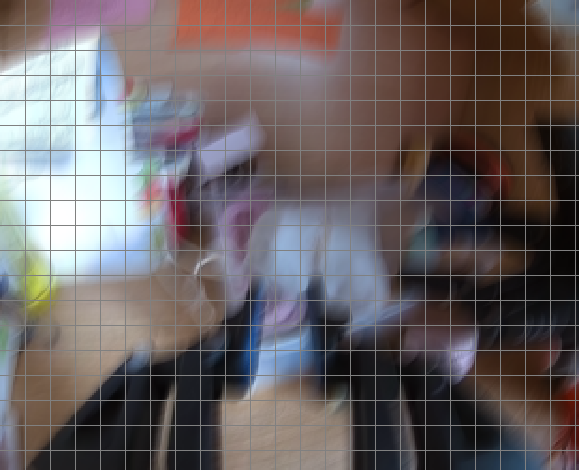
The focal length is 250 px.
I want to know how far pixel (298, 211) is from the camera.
~167 mm
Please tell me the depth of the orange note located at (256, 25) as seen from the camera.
~226 mm
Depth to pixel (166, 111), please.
~193 mm
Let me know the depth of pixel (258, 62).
~259 mm
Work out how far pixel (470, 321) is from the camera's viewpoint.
~100 mm
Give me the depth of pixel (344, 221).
~164 mm
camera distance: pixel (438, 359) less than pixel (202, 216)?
yes
